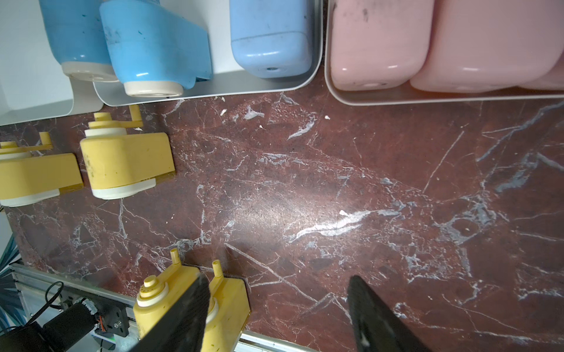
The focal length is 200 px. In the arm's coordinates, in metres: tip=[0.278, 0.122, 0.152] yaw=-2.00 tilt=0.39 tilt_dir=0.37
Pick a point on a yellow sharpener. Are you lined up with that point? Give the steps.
Yellow sharpener: at (128, 162)
Going straight down, the gripper lands at: (313, 196)
Error right in the picture ≈ -0.198 m
Error up in the picture ≈ 0.036 m
Picture right, in the arm's axes = (cos(yaw), sin(yaw)) = (cos(-2.00), sin(-2.00)) = (-0.416, -0.909)
Picture up, in the arm's axes = (-sin(yaw), cos(yaw)) = (0.909, -0.416)
Move = error right × picture right + error up × picture up = -0.198 × (-0.416, -0.909) + 0.036 × (0.909, -0.416) = (0.115, 0.165) m
New position = tip + move = (0.278, 0.122) + (0.115, 0.165) = (0.393, 0.287) m
Length of the move = √(0.115² + 0.165²) = 0.201 m
Lined up (within 0.02 m)? 0.201 ≥ 0.02, so no
